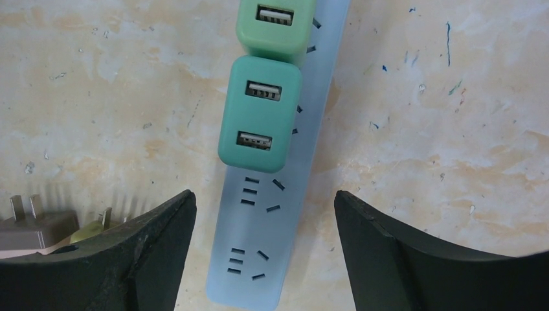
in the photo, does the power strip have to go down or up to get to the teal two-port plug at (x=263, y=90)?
up
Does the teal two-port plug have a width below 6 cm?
Yep.
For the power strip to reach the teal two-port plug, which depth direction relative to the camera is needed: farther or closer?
closer
